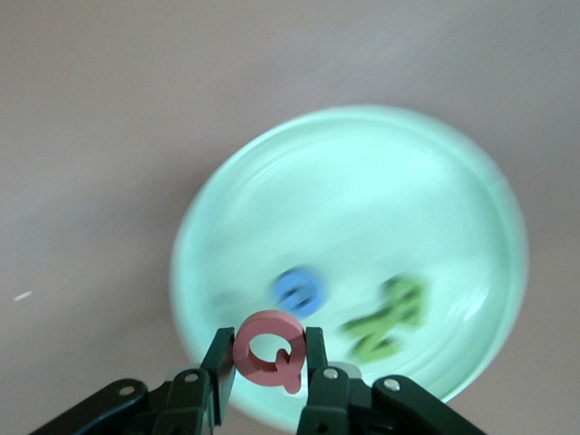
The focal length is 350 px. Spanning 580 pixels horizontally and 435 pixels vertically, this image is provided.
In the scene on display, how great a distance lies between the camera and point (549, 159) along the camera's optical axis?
0.214m

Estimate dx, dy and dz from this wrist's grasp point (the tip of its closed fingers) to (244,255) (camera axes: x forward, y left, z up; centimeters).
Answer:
(5.5, 1.9, 3.7)

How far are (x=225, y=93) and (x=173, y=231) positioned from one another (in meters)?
0.089

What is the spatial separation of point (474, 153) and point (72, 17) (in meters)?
0.244

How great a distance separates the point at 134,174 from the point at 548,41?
0.254 metres

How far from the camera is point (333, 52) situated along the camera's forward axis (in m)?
0.198

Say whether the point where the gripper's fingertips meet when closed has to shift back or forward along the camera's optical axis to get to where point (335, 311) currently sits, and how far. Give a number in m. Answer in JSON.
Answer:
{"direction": "forward", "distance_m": 0.065}

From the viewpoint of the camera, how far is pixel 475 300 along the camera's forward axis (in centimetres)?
22.1

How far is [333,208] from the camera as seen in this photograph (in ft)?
0.704

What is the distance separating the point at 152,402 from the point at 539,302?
0.245 metres

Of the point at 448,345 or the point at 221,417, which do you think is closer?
the point at 221,417

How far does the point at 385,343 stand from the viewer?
0.230 meters

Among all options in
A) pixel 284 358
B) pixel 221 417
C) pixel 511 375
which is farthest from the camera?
pixel 511 375

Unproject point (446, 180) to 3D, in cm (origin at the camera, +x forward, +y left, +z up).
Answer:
(20.8, -9.2, 2.3)

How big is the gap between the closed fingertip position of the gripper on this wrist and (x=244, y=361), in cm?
1.8

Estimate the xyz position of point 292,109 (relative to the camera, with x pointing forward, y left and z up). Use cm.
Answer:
(20.5, 0.0, 6.4)

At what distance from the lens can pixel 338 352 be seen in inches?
9.21

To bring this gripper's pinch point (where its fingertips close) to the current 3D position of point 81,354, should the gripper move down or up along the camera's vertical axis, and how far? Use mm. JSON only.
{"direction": "down", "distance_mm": 33}

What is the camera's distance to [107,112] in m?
0.203

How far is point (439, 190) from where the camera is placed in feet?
0.691

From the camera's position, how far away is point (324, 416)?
0.089 m

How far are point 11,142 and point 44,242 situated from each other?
0.204ft

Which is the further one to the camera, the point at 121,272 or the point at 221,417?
the point at 121,272

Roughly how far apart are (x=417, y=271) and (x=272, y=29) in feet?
0.555

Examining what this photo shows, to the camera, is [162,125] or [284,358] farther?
[162,125]

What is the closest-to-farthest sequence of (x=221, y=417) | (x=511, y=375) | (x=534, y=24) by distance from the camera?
(x=221, y=417) → (x=534, y=24) → (x=511, y=375)

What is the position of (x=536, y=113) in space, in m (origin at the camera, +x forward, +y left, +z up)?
(0.207, -0.146, 0.063)
